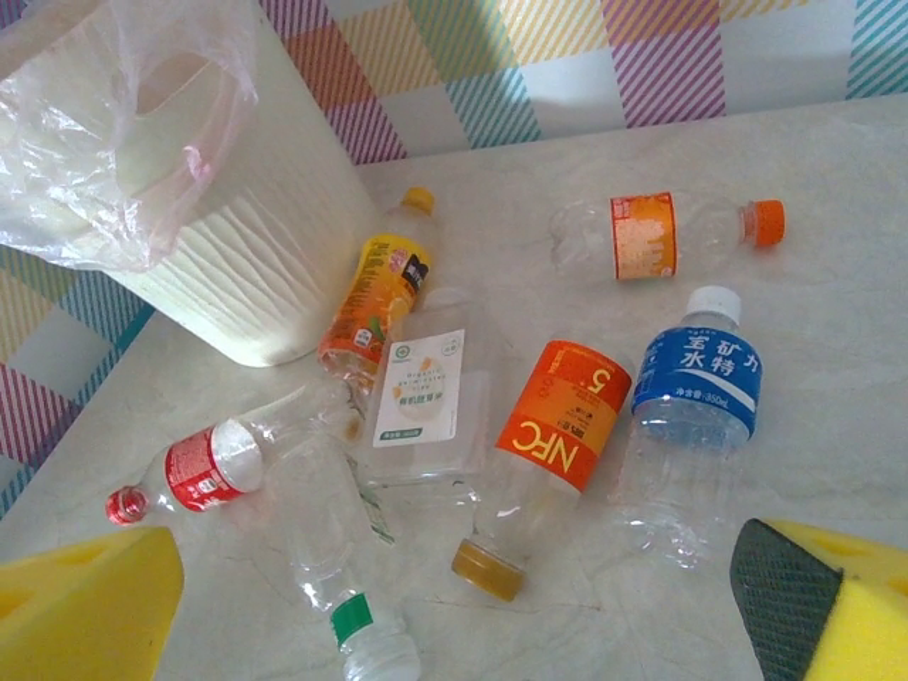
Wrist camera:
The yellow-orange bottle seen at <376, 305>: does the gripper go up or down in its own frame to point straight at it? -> It's down.
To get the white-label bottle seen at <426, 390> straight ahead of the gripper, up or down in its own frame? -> You'd move down.
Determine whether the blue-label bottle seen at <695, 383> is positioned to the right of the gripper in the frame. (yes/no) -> Yes
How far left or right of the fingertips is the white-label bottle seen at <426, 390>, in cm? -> Looks like 1.7 cm to the left.
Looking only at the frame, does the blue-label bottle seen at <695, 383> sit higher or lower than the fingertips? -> The blue-label bottle seen at <695, 383> is higher in the frame.
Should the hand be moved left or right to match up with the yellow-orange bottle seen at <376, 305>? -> Pretty sure it's left.
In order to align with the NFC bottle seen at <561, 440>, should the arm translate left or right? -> My answer: right.
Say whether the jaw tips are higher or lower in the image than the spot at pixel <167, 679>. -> In the image, the jaw tips appear higher than the spot at pixel <167, 679>.
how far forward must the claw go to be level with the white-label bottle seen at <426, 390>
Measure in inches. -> About 10.1 in, forward only.
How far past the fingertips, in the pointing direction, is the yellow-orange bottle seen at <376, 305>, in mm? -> 349 mm along the approach axis.
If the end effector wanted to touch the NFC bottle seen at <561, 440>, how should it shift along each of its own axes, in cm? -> In the end effector's own frame, reaching the NFC bottle seen at <561, 440> takes a move of 6.1 cm to the right, 11.4 cm down and 18.8 cm forward.
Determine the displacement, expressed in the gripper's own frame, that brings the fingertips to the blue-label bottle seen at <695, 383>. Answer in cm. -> It's 12.7 cm to the right, 7.5 cm down and 18.3 cm forward in the gripper's frame.
